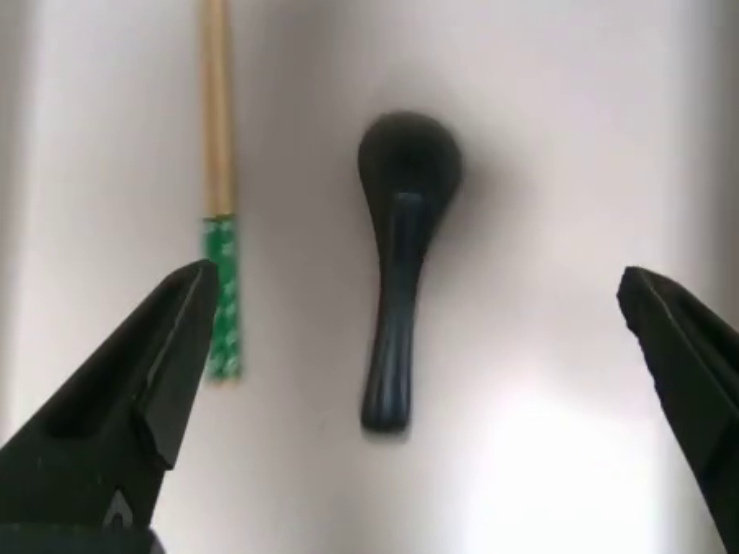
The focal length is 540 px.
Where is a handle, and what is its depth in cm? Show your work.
Pixel: (388, 393)
Edge pixels: (384, 432), (402, 193)
Apparent span = √((402 - 384)² + (432 - 193)²) = 240 px
Actual span ≈ 10.6 cm
Depth = focal length · actual span / apparent span = 540 · 10.6 / 240 = 23.9 cm
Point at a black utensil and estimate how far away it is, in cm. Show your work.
Pixel: (409, 157)
Edge pixels: (410, 113), (410, 417)
Apparent span = 417 - 113 = 304 px
Actual span ≈ 13.6 cm
Depth = focal length · actual span / apparent span = 540 · 13.6 / 304 = 24.2 cm
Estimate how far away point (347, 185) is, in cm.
25.5
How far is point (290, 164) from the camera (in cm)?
25.5
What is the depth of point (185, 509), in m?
0.249
